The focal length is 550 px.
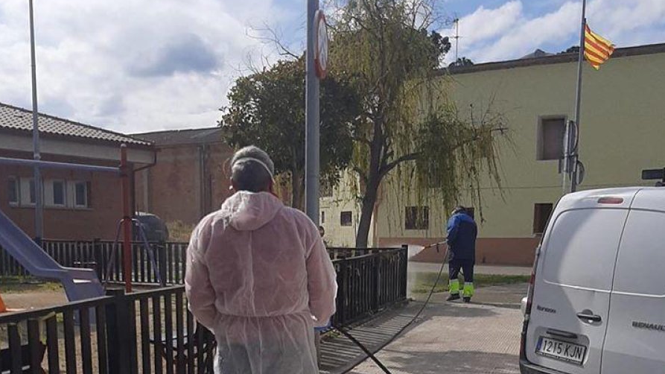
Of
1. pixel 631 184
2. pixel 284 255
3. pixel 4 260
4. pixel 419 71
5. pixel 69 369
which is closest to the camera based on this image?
pixel 284 255

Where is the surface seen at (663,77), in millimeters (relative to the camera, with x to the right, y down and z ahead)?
(10960, -3641, 18242)

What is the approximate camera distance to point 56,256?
1311cm

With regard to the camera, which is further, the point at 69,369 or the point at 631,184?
the point at 631,184

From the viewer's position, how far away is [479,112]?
657 inches

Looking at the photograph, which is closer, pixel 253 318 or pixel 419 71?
pixel 253 318

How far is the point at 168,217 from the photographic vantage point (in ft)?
105

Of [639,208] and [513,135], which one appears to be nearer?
[639,208]

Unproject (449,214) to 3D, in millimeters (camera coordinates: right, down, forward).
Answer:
(2351, 559, 11096)

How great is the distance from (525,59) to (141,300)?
18.6 metres

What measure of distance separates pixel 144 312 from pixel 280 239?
7.78 ft

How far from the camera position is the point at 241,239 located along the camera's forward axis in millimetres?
2510

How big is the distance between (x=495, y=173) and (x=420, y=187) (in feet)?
6.85

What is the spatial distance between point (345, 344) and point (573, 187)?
8.31 m

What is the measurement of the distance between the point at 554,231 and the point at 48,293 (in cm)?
1053

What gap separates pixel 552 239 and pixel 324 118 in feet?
15.2

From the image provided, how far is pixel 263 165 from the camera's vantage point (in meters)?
2.72

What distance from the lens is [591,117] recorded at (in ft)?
63.7

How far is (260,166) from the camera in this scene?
270cm

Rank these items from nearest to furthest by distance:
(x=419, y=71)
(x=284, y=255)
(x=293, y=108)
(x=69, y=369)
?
(x=284, y=255) → (x=69, y=369) → (x=293, y=108) → (x=419, y=71)

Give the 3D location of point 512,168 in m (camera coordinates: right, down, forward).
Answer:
(6.74, -0.72, 20.63)

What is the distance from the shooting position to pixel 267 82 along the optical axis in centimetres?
786

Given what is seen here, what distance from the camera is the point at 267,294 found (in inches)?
98.2
